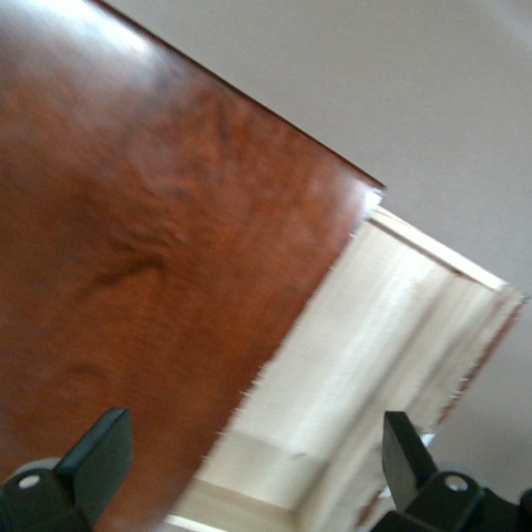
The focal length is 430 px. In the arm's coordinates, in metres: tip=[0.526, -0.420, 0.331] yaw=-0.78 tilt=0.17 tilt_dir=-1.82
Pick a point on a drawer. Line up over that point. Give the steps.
Drawer: at (370, 343)
Going straight down, the gripper lands at: (251, 319)
Offset right in the image ~ 0.111 m
Offset up in the image ~ -0.064 m
Image right, in the arm's axes = (cos(yaw), sin(yaw)) = (cos(-0.78), sin(-0.78)) = (0.711, -0.703)
Image up, in the arm's axes = (-sin(yaw), cos(yaw)) = (0.703, 0.711)
Move = offset right * image right + offset up * image up = 0.111 * (0.711, -0.703) + (-0.064) * (0.703, 0.711) = (0.034, -0.124) m
Target = tip + move = (0.526, -0.420) + (0.034, -0.124) = (0.560, -0.544) m
Distance to move = sqrt(0.034**2 + (-0.124)**2) = 0.129 m
Already lined up (within 0.02 m)? 0.129 >= 0.02, so no
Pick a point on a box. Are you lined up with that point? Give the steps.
Box: at (93, 255)
Going straight down, the gripper lands at: (251, 319)
Offset right in the image ~ -0.098 m
Offset up in the image ~ 0.046 m
Image right, in the arm's axes = (cos(yaw), sin(yaw)) = (cos(-0.78), sin(-0.78)) = (0.711, -0.703)
Image up, in the arm's axes = (-sin(yaw), cos(yaw)) = (0.703, 0.711)
Move = offset right * image right + offset up * image up = -0.098 * (0.711, -0.703) + 0.046 * (0.703, 0.711) = (-0.037, 0.102) m
Target = tip + move = (0.526, -0.420) + (-0.037, 0.102) = (0.489, -0.318) m
Distance to move = sqrt((-0.037)**2 + 0.102**2) = 0.109 m
Lined up (within 0.02 m)? 0.109 >= 0.02, so no
